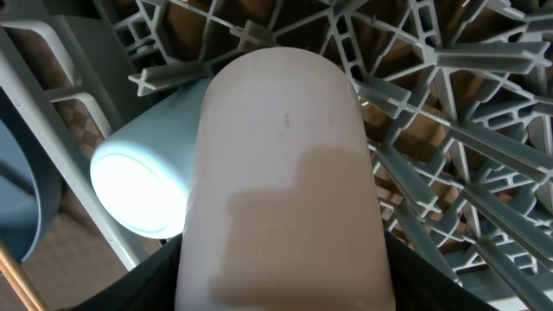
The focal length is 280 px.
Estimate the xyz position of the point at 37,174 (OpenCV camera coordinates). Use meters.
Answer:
(-0.172, 0.015, 0.202)

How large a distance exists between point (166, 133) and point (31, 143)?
147 millimetres

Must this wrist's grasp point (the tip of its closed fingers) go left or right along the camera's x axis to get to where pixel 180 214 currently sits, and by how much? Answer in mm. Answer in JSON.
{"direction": "left", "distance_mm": 43}

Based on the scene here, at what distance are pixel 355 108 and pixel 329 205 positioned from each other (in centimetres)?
4.2

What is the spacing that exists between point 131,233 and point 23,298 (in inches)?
6.10

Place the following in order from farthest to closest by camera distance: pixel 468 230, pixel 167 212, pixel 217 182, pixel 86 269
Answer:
pixel 86 269
pixel 468 230
pixel 167 212
pixel 217 182

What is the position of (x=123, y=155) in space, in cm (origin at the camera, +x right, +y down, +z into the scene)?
(-6.6, 0.0, 12.3)

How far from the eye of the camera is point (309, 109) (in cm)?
8.5

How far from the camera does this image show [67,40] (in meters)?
0.155

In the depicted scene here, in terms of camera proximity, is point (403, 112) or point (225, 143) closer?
point (225, 143)

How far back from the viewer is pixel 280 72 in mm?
94

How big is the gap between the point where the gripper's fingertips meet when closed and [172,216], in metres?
0.060

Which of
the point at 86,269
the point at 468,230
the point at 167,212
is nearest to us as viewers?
the point at 167,212

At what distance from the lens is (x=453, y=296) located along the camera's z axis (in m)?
0.056

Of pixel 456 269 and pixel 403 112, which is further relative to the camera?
pixel 456 269

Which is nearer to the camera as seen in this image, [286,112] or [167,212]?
[286,112]

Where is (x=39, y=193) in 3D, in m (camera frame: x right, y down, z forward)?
(-0.172, 0.029, 0.203)

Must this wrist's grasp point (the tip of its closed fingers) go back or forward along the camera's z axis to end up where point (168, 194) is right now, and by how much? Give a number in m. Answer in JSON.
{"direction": "forward", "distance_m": 0.031}

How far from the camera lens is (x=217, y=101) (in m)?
0.096

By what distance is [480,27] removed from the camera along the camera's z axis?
181 mm

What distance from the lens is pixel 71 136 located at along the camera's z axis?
0.140 m

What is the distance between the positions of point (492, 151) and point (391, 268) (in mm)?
125

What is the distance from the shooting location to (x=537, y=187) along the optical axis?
202 mm

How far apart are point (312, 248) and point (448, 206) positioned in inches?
8.63

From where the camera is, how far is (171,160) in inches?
4.79

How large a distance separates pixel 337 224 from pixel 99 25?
0.198 m

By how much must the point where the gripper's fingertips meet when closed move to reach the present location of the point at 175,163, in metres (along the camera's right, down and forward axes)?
(-0.043, -0.031, 0.027)
